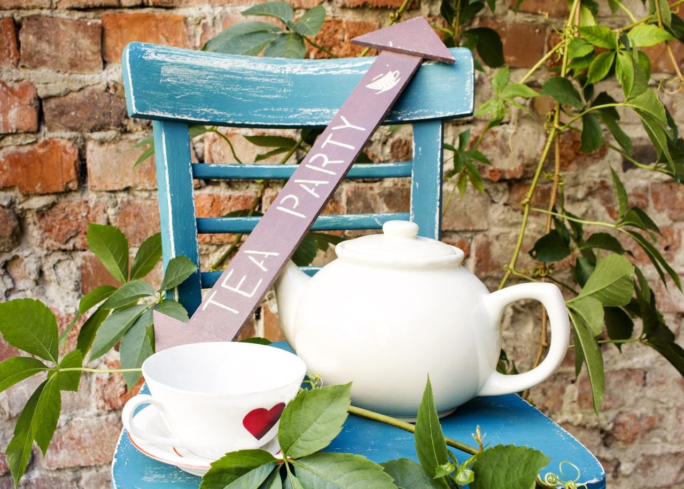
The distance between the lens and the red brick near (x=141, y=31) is 1263 mm.
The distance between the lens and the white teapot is 732 mm.
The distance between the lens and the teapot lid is 773 mm.
